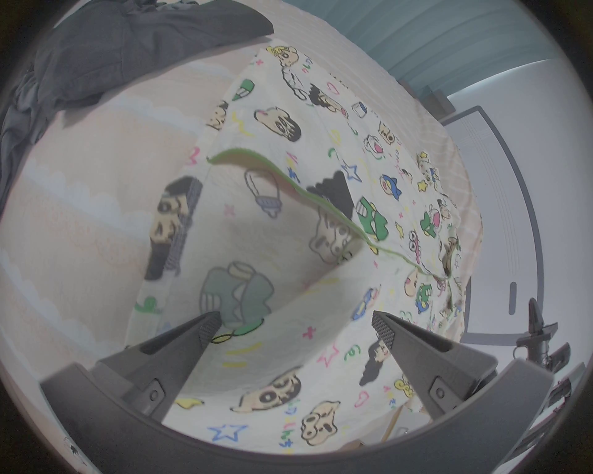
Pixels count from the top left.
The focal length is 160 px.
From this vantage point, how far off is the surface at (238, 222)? 0.09 meters
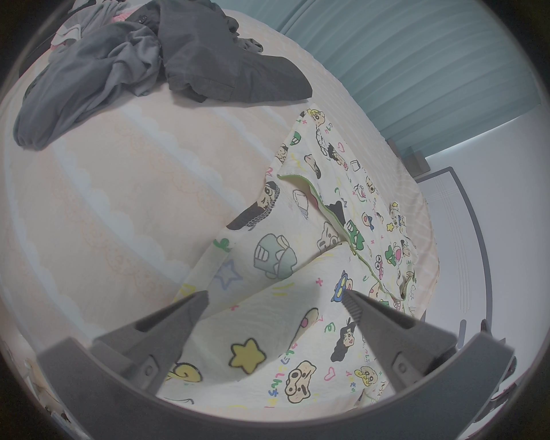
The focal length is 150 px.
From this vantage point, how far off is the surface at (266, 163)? 0.16 meters
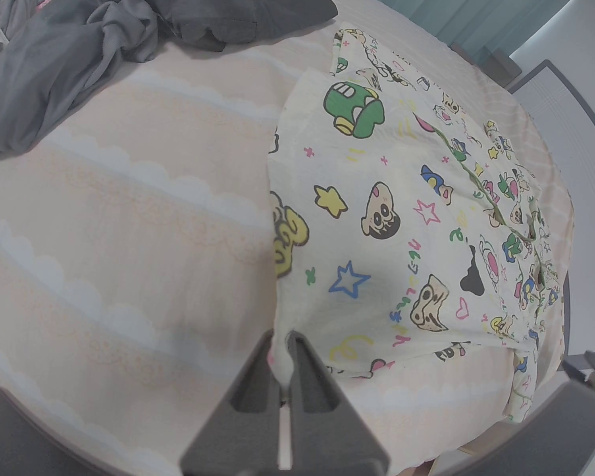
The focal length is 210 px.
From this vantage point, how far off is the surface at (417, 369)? 0.12 meters
